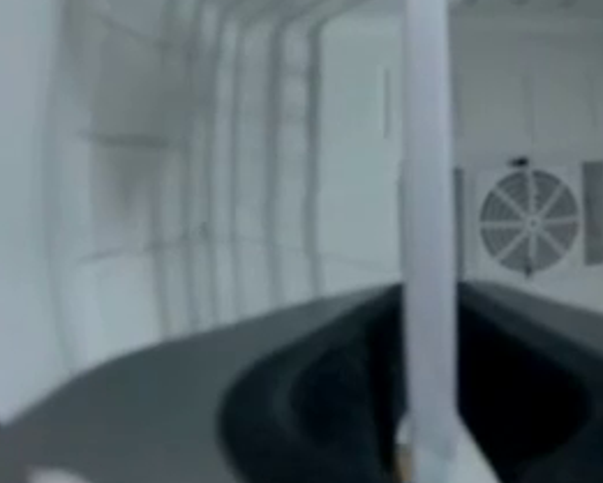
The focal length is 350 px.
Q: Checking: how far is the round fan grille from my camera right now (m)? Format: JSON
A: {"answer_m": 0.233}
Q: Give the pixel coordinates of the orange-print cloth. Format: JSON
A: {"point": null}
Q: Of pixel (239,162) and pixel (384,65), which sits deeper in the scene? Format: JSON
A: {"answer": "pixel (239,162)"}
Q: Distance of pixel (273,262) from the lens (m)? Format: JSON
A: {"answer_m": 0.292}
